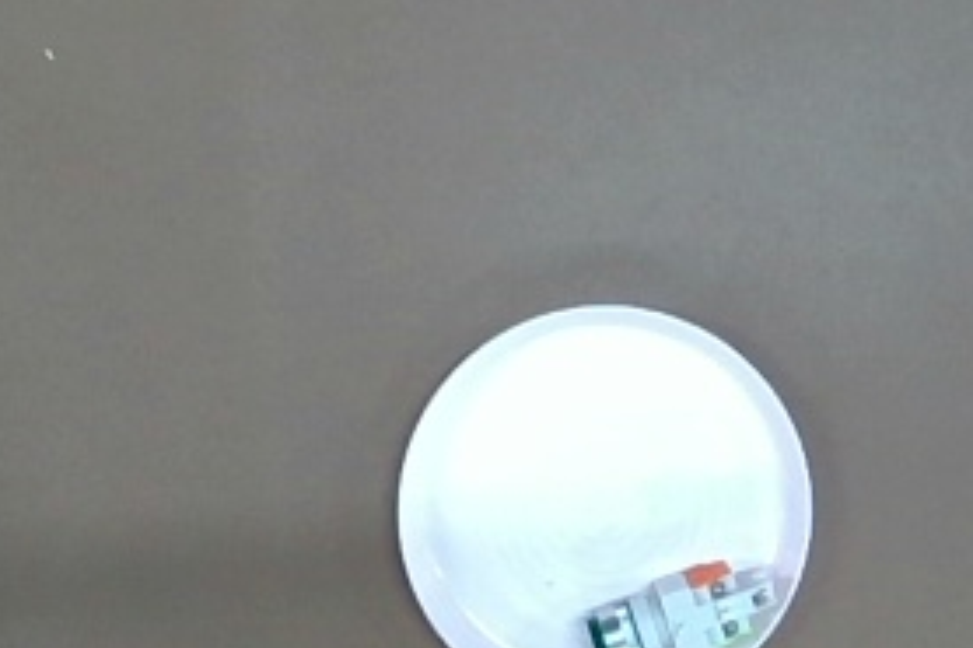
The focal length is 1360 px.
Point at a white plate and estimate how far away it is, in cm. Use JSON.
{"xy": [600, 453], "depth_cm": 61.5}
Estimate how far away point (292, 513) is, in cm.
62.4
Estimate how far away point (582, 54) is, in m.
0.60
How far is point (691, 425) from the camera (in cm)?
61.2
